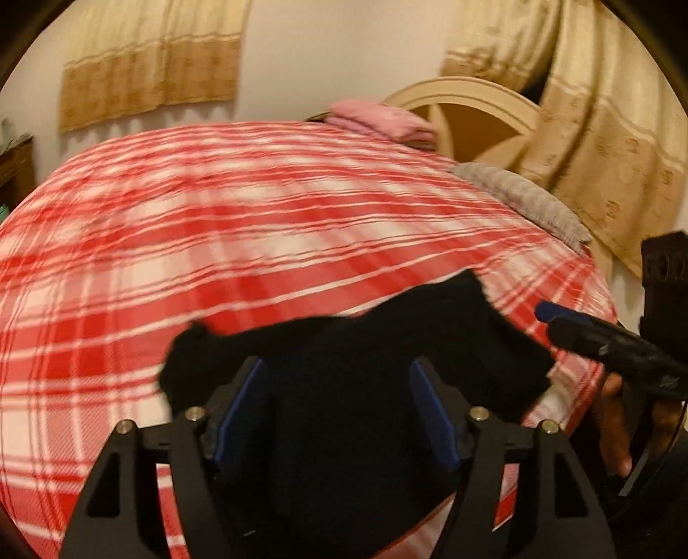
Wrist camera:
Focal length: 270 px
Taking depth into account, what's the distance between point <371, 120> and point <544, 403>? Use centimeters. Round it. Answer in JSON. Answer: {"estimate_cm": 138}
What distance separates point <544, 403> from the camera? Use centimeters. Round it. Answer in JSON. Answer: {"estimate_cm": 19}
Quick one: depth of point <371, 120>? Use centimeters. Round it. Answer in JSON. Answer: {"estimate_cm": 113}
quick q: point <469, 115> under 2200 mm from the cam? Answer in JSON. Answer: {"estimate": true}
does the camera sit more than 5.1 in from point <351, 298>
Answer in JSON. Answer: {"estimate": true}
